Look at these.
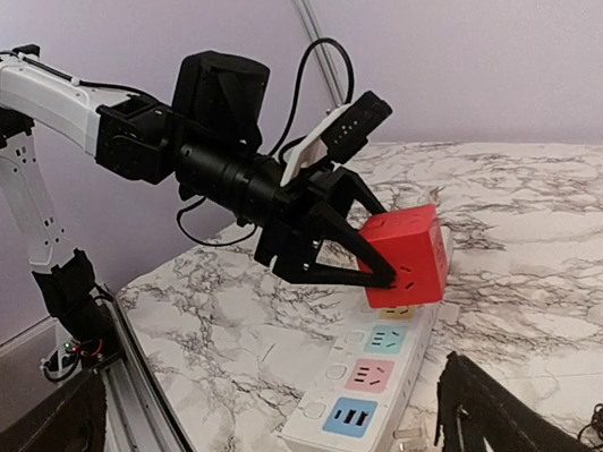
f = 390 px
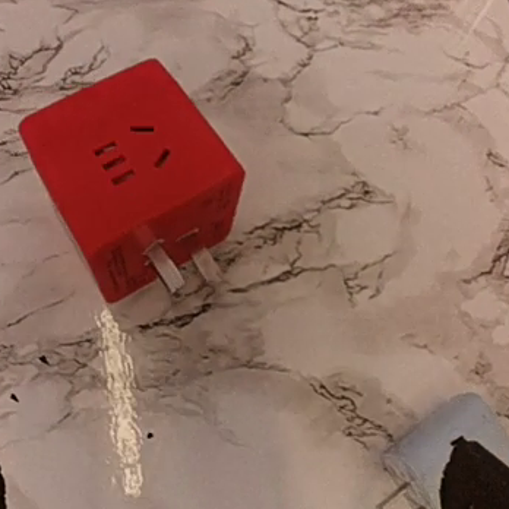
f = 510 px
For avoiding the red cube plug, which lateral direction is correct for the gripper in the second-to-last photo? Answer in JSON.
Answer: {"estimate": "left"}
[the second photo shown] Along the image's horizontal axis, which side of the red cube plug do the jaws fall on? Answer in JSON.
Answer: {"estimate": "right"}
